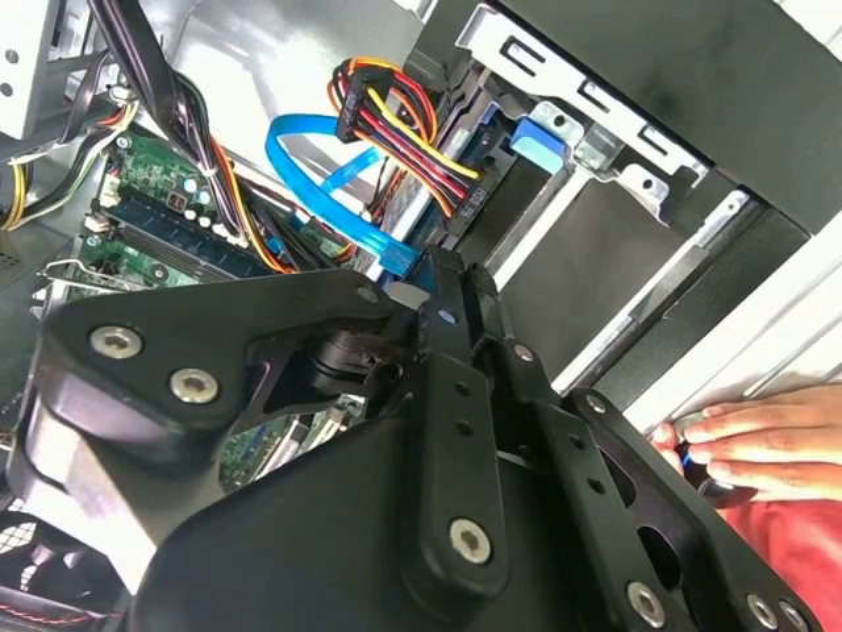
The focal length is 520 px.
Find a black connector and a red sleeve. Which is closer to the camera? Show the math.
Black connector: pixel (375, 78), depth ≈ 16.2 cm
Red sleeve: pixel (796, 536), depth ≈ 55.9 cm
Depths: 16.2 < 55.9
Closer: black connector
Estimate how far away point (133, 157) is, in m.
0.306
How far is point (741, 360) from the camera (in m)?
0.400
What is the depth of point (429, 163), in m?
0.166
